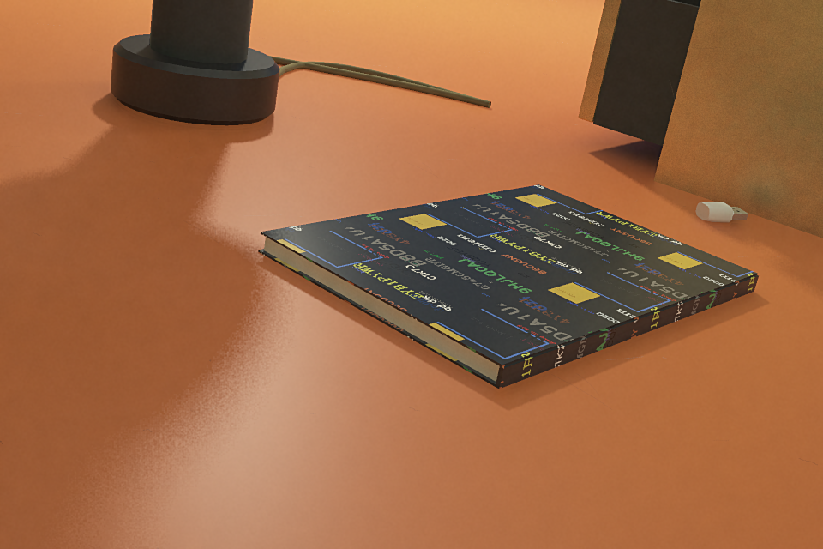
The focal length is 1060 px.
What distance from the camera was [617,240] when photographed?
21.78 inches

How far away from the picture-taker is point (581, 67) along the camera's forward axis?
1.111 meters

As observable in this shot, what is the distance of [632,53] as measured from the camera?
74.3 centimetres

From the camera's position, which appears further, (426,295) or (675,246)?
(675,246)

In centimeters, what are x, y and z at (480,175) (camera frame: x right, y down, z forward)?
(4.3, -6.2, 66.1)

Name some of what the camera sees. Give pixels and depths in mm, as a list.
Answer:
- book (508, 277): 477 mm

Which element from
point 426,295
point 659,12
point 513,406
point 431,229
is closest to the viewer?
point 513,406

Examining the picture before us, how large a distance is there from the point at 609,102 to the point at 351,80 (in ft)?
0.714

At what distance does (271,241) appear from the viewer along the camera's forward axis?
1.564 ft

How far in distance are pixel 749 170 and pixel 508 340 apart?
0.334 metres

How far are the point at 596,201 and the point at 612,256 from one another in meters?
0.128

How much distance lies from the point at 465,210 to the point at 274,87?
201mm

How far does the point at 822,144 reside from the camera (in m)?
0.648

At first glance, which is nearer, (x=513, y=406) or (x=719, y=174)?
(x=513, y=406)

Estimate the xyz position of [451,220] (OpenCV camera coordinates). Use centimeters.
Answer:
(2.0, -2.8, 53.9)

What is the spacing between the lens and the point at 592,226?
1.868ft

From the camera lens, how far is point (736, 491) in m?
0.354

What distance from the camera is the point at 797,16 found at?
2.107ft
